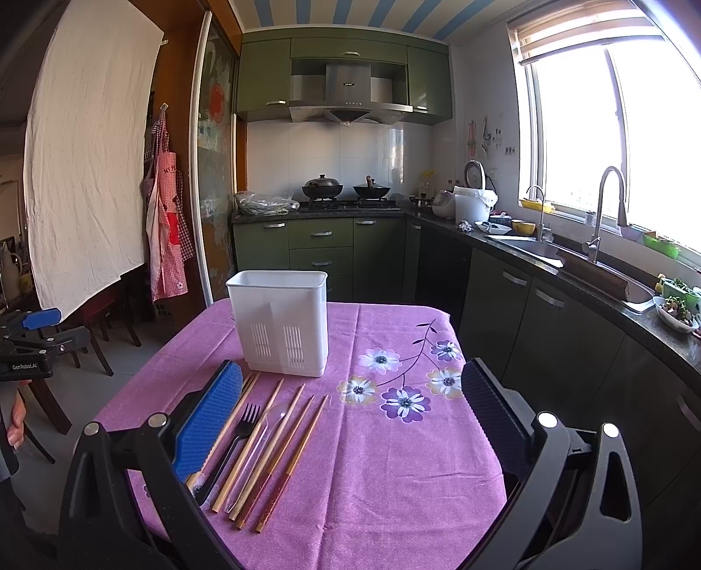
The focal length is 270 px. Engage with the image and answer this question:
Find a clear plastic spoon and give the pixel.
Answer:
(263,443)

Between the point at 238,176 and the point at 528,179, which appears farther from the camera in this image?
the point at 238,176

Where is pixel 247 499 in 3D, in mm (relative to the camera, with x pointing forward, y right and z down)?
(209, -108, 225)

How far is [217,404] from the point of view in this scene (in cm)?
8.9

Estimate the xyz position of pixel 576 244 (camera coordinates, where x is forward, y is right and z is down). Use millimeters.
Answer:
(976, 1141, -227)

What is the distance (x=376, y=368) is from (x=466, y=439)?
19.5cm

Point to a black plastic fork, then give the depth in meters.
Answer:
(232,443), 0.279 meters

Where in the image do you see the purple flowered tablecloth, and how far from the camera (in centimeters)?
(394, 460), 26.8 centimeters

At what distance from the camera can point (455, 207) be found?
56.09 inches

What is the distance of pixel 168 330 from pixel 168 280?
0.89m

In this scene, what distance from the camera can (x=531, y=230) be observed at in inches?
45.83

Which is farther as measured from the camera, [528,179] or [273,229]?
[273,229]

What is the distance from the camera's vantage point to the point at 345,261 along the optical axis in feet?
6.59

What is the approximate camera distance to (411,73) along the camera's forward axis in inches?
64.11

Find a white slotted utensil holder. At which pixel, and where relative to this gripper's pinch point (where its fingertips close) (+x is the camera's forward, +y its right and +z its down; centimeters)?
(280, 322), offset (24.4, -9.7, 1.0)

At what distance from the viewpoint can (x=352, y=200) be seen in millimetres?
2306

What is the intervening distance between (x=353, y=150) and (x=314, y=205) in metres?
0.68

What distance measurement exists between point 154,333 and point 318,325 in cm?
205.8

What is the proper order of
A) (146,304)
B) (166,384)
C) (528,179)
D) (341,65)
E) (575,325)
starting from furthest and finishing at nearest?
(146,304) > (341,65) > (528,179) > (575,325) > (166,384)

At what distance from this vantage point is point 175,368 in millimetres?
408

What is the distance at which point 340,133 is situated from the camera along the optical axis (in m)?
2.12
